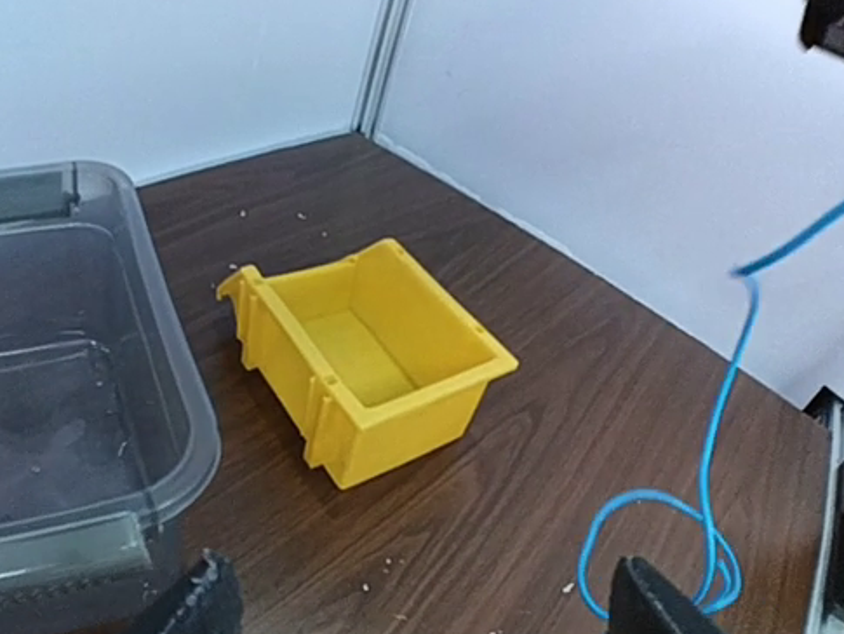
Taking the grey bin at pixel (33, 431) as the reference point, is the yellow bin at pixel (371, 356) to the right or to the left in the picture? right
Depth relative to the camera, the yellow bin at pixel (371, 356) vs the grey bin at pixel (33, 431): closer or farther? farther
